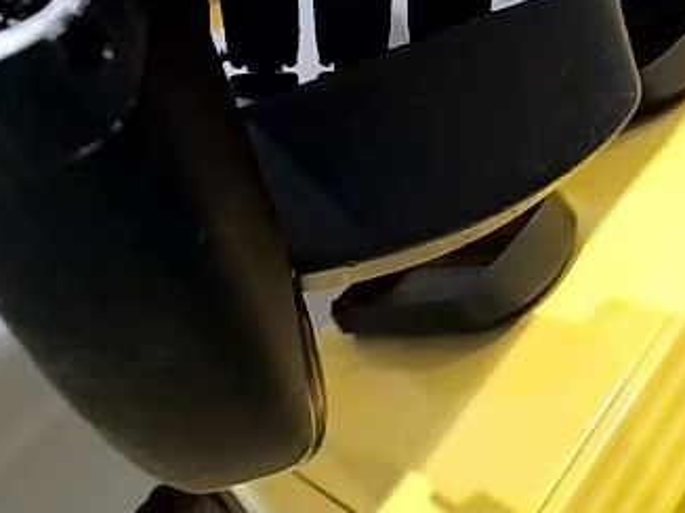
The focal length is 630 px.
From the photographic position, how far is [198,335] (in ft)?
0.226

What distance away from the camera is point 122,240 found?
0.193 ft

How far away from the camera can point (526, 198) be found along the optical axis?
0.291 ft

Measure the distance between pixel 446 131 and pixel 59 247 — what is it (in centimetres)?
5.0

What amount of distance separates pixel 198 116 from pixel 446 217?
0.038 metres

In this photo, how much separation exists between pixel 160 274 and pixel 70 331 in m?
0.012

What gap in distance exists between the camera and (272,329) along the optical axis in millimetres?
75

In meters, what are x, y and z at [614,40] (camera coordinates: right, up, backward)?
(0.041, 0.033, -0.096)

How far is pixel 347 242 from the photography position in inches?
3.18

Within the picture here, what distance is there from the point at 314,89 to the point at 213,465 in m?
0.049

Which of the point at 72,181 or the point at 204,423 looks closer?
the point at 72,181

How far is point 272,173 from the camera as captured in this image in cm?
7.8

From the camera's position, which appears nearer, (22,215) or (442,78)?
(22,215)

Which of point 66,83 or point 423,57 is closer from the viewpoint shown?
point 66,83

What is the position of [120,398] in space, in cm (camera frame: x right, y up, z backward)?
(-2.5, -1.6, -7.2)

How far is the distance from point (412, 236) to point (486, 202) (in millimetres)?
11

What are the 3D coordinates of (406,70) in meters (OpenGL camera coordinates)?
(0.008, 0.024, -0.081)

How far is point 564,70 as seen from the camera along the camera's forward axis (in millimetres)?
90

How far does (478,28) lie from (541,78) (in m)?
0.012

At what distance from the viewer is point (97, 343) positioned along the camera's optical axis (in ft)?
0.216

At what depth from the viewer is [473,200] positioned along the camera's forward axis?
0.280 feet
